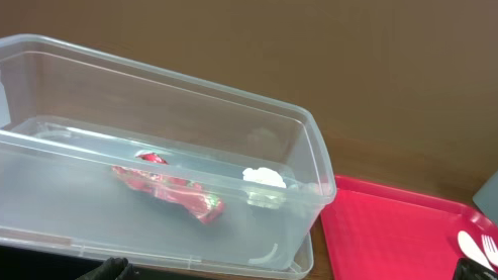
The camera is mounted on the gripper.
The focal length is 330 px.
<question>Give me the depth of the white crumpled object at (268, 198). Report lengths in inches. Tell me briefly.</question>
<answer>The white crumpled object at (268, 198) sits about 10 inches away.</answer>
